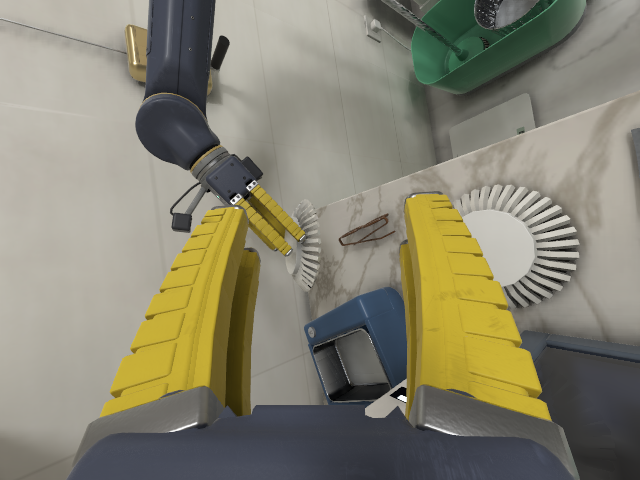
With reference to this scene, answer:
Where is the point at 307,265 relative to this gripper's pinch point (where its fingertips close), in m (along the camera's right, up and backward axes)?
(-0.023, -0.042, -0.244)

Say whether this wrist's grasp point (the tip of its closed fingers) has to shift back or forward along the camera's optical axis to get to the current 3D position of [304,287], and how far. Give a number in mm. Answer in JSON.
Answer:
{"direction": "forward", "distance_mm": 277}

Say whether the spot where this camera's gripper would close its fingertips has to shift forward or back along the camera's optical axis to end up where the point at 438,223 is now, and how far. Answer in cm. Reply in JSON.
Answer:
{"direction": "back", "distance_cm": 4.2}

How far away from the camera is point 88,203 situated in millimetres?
471

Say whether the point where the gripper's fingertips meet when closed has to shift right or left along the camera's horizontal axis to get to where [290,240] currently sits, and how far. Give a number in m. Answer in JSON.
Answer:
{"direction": "left", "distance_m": 0.054}

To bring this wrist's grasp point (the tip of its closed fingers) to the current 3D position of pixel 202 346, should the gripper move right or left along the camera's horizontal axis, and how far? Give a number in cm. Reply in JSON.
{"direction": "left", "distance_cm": 3.6}

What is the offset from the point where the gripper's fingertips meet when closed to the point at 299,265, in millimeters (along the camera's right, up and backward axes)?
(-36, -44, -257)

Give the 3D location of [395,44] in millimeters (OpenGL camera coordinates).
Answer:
(346, 897, -1153)

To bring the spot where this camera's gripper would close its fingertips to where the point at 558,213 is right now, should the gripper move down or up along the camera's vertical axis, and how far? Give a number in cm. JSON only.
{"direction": "up", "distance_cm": 2.7}

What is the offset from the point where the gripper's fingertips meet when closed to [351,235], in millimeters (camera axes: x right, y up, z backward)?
(66, 7, -409)

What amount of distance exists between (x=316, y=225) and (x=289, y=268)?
101 mm

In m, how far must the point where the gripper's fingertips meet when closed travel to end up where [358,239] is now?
0.401

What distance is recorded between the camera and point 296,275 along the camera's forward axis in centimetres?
42.4

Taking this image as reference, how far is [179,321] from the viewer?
0.248 feet

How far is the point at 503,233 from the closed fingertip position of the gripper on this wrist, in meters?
0.264

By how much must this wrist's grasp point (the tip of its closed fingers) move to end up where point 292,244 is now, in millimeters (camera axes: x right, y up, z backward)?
(-49, -10, -268)

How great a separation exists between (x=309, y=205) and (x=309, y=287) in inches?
5.27

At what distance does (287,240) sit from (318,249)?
91 millimetres

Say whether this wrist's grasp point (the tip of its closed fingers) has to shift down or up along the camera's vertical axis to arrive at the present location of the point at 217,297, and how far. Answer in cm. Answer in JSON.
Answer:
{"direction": "down", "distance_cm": 2.2}

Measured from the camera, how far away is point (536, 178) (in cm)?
29.6
